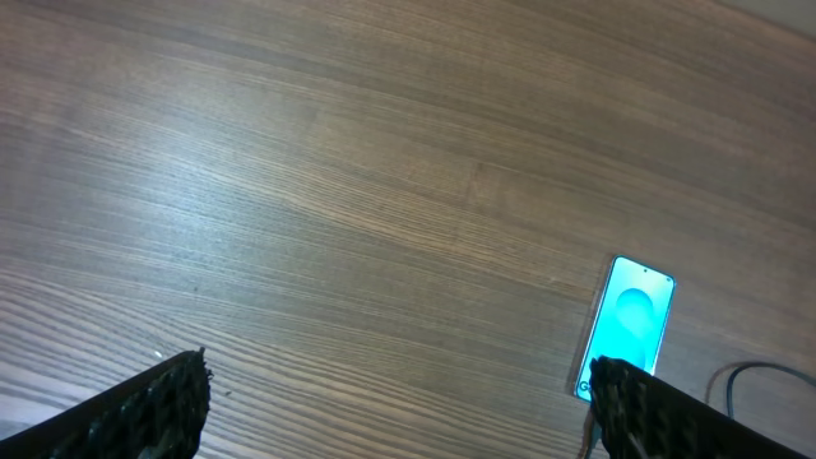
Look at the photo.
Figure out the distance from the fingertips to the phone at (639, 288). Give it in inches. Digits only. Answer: 15.5
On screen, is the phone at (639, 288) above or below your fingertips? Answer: above
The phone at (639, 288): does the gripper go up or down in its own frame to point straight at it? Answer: down
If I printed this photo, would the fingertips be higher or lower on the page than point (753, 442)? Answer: higher
